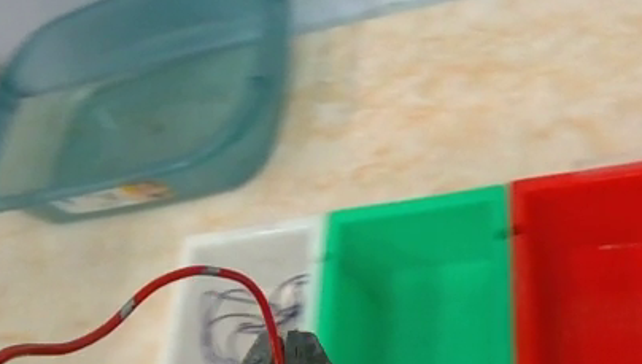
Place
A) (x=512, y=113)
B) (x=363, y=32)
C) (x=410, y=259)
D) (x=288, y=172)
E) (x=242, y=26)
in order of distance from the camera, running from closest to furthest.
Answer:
(x=410, y=259) < (x=512, y=113) < (x=288, y=172) < (x=363, y=32) < (x=242, y=26)

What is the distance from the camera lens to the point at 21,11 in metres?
0.809

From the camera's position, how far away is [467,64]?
0.586 m

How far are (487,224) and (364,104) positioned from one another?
21.2cm

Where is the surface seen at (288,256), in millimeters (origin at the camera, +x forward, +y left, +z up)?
(498, 24, -55)

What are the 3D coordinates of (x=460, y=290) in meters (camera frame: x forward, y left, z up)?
(0.477, -0.097, -0.076)

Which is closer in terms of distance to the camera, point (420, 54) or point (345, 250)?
point (345, 250)

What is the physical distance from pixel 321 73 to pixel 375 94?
71 millimetres

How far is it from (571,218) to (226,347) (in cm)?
26.1

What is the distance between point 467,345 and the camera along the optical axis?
453 mm

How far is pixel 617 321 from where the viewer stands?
1.373ft

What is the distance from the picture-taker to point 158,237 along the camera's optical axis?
2.122ft

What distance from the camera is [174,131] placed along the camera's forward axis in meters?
0.717

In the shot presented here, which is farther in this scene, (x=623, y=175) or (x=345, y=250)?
(x=345, y=250)

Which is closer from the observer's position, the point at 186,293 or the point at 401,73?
the point at 186,293

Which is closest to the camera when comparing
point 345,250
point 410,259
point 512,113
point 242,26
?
point 345,250

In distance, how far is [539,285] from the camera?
0.396 m

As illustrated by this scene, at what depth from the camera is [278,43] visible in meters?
0.596

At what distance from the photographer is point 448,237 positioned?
0.458 metres

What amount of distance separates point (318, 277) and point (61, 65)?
0.508m

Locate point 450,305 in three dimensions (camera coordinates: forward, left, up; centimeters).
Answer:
(47.4, -9.0, -8.7)

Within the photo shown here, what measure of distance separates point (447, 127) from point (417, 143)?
2.7 centimetres

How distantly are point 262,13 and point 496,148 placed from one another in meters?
0.234
